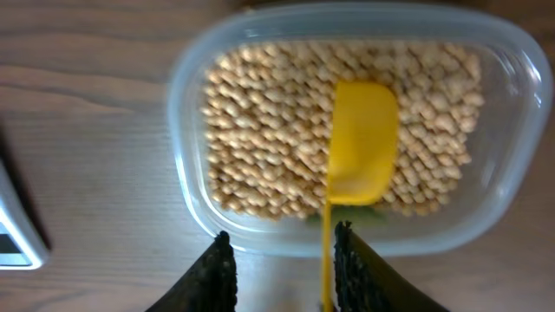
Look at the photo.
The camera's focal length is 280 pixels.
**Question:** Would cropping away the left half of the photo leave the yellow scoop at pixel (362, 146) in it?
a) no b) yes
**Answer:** b)

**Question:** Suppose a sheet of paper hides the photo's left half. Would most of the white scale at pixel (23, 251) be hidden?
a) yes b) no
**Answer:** a)

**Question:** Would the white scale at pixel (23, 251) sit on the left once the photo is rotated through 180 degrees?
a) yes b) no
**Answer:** b)

